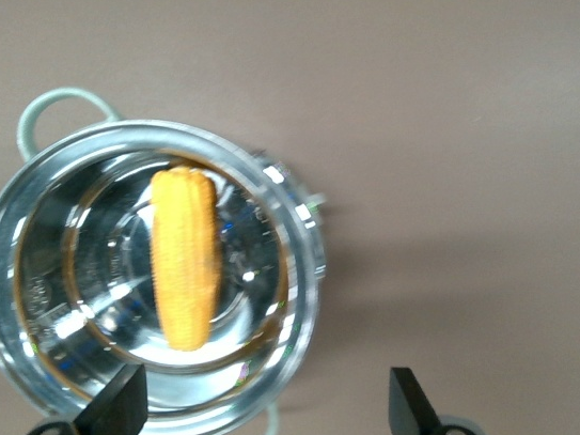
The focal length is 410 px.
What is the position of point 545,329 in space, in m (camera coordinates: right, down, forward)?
(0.280, 0.123, 0.441)

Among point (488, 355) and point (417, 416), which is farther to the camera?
point (488, 355)

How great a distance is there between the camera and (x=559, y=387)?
1.466 ft

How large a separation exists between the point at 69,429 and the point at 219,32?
15.11 inches

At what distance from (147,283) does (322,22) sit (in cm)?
29.8

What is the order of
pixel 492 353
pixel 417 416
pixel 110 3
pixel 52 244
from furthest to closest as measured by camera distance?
1. pixel 492 353
2. pixel 110 3
3. pixel 52 244
4. pixel 417 416

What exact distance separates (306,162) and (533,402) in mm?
368

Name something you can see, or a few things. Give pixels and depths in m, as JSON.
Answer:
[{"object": "corn", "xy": [185, 258], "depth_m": 0.327}, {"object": "pot", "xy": [303, 246], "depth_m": 0.268}]

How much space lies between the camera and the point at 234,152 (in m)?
0.272

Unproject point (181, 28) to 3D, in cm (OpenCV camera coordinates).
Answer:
(-10.6, -18.5, 40.9)

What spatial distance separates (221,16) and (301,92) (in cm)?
10.7

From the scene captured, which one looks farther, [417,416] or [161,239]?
[161,239]

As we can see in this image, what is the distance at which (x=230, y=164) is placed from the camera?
0.273m

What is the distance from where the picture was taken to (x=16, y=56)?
1.345 ft

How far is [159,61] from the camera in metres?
0.412

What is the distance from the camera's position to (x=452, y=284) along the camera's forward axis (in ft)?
1.427

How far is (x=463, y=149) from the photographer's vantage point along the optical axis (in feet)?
1.386

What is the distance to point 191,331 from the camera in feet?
1.119
